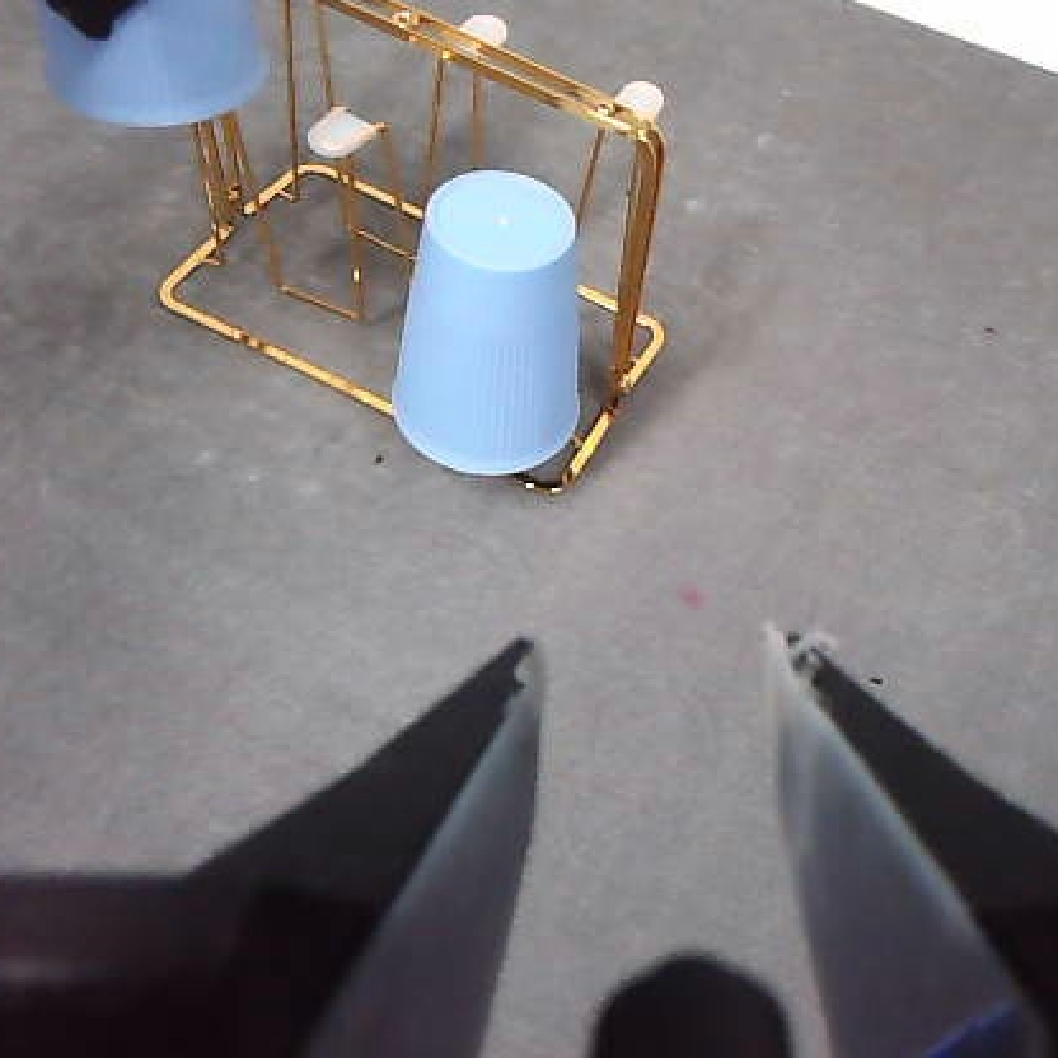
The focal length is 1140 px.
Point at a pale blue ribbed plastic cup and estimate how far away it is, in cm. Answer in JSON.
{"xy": [484, 395], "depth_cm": 45.8}
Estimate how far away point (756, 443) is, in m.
0.57
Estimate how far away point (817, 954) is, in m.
0.11
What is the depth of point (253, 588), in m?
0.48
